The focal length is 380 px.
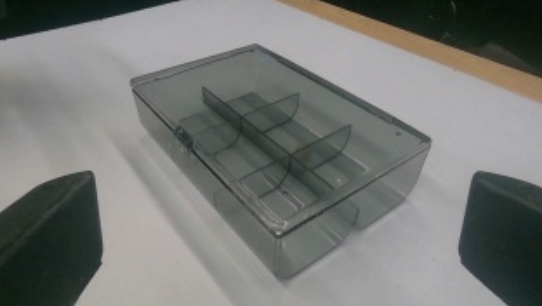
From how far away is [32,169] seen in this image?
0.903ft

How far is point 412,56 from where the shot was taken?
44.4 centimetres

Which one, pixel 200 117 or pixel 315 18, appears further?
pixel 315 18

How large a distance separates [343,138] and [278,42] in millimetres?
225

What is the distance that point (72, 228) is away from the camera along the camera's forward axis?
0.073 meters

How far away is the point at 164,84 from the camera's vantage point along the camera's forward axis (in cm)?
30.1

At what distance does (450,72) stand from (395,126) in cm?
20.5

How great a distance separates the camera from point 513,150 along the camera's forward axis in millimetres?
314

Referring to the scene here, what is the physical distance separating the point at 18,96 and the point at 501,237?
0.416 m

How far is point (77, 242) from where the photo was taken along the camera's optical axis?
7.4cm

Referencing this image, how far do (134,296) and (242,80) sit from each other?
0.218 meters

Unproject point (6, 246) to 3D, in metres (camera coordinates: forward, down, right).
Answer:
(0.056, 0.015, -0.042)

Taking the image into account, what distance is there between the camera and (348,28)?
1.837 ft

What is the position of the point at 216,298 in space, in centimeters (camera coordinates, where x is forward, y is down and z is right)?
(20.2, 7.9, -3.0)

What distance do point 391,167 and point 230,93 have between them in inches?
7.13

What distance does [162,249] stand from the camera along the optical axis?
224 mm

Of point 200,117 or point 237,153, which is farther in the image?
point 200,117

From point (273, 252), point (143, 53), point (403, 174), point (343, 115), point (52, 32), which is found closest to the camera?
point (273, 252)

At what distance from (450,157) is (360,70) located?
150mm

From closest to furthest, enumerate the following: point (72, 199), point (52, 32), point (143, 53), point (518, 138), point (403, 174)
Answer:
point (72, 199), point (403, 174), point (518, 138), point (143, 53), point (52, 32)

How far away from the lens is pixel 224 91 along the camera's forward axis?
1.140 feet

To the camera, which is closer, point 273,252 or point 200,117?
point 273,252

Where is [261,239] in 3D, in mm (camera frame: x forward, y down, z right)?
(198, 45, -5)
